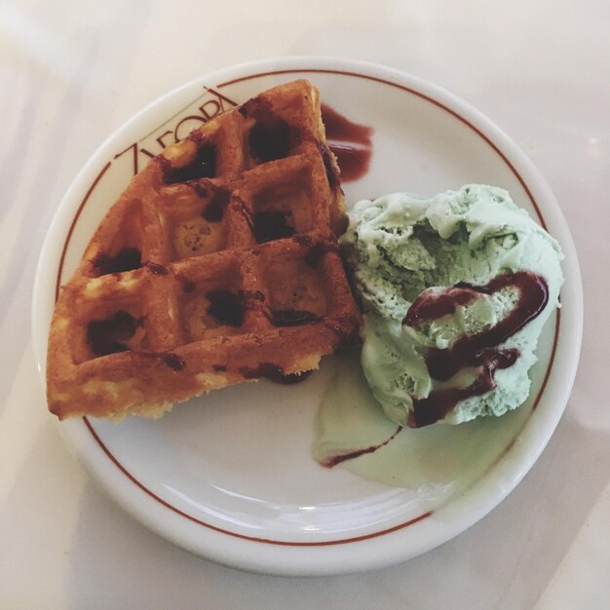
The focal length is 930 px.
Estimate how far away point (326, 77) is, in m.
0.35
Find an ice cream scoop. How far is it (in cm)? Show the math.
Location: (450, 301)
Edge pixels: (450, 192), (450, 422)
Span in the image = 422 − 192 = 230 px
Actual span ≈ 7.3 cm
Depth = focal length × actual span ÷ span in the image = 930 × 7.3 ÷ 230 = 29.5 cm
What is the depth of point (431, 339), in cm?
28.6
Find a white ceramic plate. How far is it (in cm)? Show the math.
Location: (267, 428)
Edge pixels: (232, 564), (392, 73)
Span in the image = √((392 − 232)² + (564 − 73)²) = 516 px
Actual span ≈ 17.1 cm
Depth = focal length × actual span ÷ span in the image = 930 × 17.1 ÷ 516 = 30.8 cm
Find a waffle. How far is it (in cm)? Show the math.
Location: (210, 267)
Edge pixels: (70, 416), (322, 124)
Span in the image = √((322 − 70)² + (416 − 124)²) = 386 px
Actual span ≈ 12.7 cm
Depth = focal length × actual span ÷ span in the image = 930 × 12.7 ÷ 386 = 30.6 cm
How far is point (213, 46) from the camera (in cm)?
39.5
